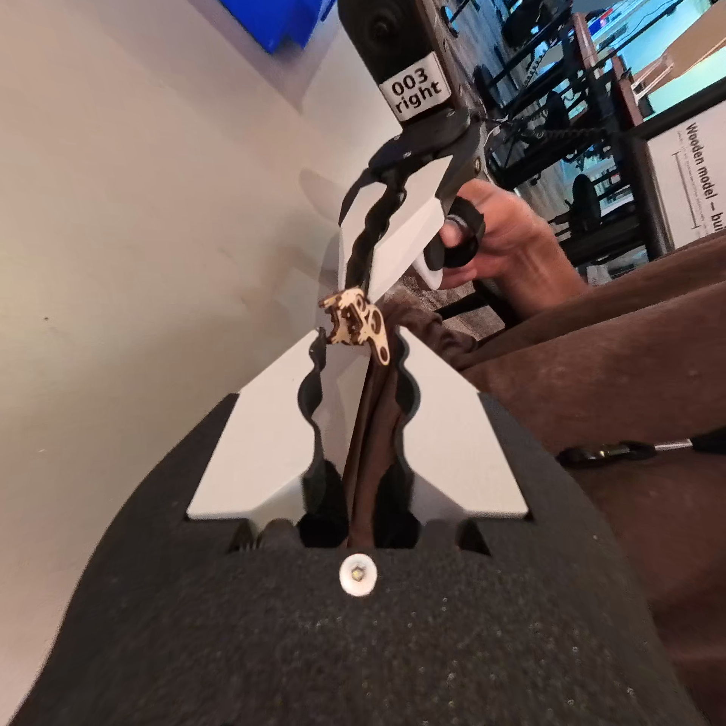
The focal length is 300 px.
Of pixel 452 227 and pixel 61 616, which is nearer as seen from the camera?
pixel 61 616

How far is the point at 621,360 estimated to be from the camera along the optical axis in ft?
0.71

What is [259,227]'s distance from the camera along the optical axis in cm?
21.4

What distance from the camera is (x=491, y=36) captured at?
3545 mm

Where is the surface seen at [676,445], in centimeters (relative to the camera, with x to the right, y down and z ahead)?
(18.1, 4.8, 17.5)

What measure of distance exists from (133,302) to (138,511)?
131 millimetres

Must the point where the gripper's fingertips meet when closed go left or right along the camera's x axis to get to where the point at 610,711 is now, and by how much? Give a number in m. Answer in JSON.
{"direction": "right", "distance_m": 0.030}

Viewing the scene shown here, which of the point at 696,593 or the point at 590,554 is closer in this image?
the point at 590,554

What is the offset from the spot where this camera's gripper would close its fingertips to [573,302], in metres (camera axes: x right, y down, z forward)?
(0.196, -0.042, 0.131)

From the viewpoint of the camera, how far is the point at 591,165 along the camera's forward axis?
139.69 inches

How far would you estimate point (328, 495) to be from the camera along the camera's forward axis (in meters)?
0.20

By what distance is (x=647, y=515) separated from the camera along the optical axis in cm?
17.2

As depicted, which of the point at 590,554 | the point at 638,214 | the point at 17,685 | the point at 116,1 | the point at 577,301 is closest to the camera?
the point at 590,554

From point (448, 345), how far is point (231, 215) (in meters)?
0.28

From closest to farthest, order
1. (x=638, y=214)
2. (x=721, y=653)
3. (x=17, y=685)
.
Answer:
(x=17, y=685)
(x=721, y=653)
(x=638, y=214)

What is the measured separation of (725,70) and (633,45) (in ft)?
2.88

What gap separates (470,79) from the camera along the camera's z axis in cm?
275.6

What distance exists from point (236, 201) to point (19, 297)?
12.7 centimetres

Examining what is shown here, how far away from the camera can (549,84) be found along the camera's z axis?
267.1cm

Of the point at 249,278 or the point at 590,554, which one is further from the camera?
the point at 249,278

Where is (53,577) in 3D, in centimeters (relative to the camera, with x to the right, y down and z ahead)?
(-11.9, 8.2, 11.7)

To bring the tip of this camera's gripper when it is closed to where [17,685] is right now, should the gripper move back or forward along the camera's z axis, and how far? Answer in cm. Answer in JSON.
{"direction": "back", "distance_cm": 4.6}

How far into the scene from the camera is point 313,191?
25.5 centimetres

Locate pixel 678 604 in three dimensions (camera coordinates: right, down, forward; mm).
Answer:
(156, 120, 151)

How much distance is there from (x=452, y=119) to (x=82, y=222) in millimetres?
218

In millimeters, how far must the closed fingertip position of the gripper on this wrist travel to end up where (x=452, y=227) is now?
92
